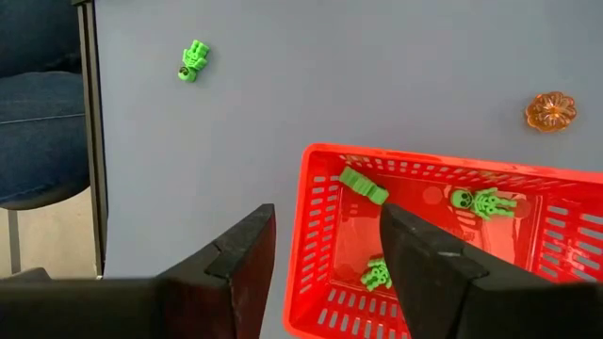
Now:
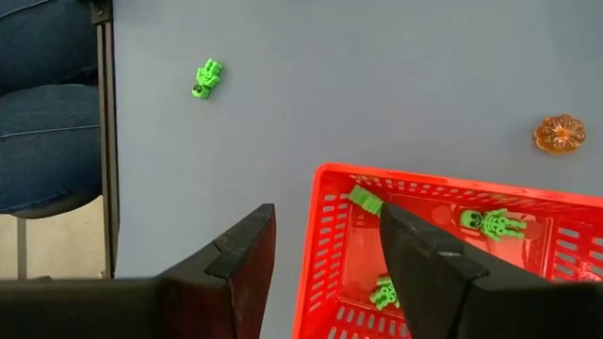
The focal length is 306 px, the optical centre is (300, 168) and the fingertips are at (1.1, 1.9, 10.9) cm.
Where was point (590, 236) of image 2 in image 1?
[579, 213]
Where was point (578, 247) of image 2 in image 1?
[567, 224]
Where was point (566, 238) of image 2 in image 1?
[555, 216]
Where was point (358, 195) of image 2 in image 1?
[348, 177]
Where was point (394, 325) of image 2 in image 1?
[385, 305]
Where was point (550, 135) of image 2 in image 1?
[541, 113]
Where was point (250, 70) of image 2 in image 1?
[237, 51]
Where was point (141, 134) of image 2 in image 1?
[128, 121]
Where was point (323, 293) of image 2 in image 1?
[314, 275]
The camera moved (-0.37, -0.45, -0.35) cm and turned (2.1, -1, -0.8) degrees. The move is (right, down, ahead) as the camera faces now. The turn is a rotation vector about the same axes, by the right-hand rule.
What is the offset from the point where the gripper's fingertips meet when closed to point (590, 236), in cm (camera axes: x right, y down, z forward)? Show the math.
Match in image 1: (579, 213)
Lens distortion: small
With the camera's turn undone = (579, 213) rotated by (-2.1, 1, 0.8) degrees = (590, 229)
Disparity in y = 229 - 236 = -7 px, too small to triangulate
Estimated depth ≈ 15.3 cm
Right of the camera ≈ 14.7 cm
Down from the camera ≈ 3.4 cm
Offset = (right, down, depth) - fingertips = (14.7, 3.4, 15.3) - (1.1, 1.9, 10.9) = (13.6, 1.5, 4.4) cm
Between the fingers? no
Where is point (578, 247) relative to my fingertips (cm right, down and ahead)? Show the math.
Match in image 1: (567, 224)
Lens distortion: small
With the camera's turn undone = (567, 224) rotated by (-2.1, 1, 0.8) degrees = (578, 241)
Disparity in y = 241 - 247 = -6 px, too small to triangulate
Estimated depth ≈ 15.9 cm
Right of the camera ≈ 14.7 cm
Down from the camera ≈ 4.1 cm
Offset = (right, down, depth) - fingertips = (14.7, 4.1, 15.9) - (1.1, 1.9, 10.9) = (13.6, 2.2, 5.0) cm
Between the fingers? no
